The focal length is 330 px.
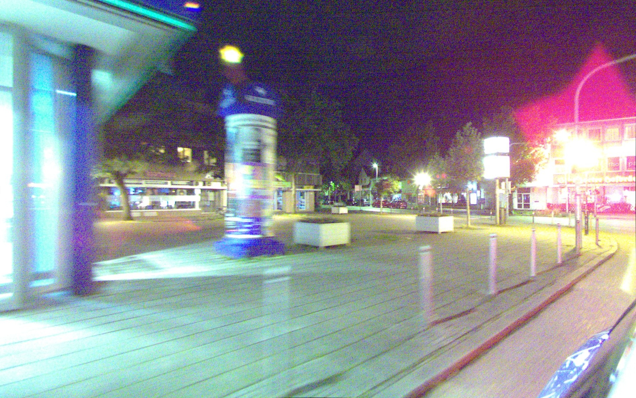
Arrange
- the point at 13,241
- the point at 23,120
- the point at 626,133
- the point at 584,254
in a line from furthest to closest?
the point at 626,133, the point at 584,254, the point at 23,120, the point at 13,241

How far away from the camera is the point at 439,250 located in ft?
29.9

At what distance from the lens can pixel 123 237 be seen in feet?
39.2

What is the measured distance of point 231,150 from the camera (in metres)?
8.19

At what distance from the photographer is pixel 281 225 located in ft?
59.3

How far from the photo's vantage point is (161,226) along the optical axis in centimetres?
1729

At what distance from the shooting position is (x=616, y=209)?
1415 inches

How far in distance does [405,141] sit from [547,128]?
21.7m

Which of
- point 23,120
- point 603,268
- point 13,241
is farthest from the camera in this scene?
point 603,268

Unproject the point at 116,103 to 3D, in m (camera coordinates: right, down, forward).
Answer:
(-4.41, -1.96, 7.35)

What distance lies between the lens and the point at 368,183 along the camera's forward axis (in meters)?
78.3

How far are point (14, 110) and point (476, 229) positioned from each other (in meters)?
16.7

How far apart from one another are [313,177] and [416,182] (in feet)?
74.6

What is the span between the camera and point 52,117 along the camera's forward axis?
499cm

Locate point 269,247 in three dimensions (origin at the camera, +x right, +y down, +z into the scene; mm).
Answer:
(-1086, 1244, 8103)

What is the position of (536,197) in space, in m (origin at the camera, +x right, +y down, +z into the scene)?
(28.98, 0.29, 42.71)

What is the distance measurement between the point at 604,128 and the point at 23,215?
1931 inches

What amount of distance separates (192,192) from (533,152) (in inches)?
1437

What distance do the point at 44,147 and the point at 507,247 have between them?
441 inches

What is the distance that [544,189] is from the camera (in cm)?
4191

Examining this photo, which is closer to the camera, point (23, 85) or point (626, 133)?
point (23, 85)

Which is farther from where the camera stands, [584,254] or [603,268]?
[584,254]

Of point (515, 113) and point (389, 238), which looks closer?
point (389, 238)
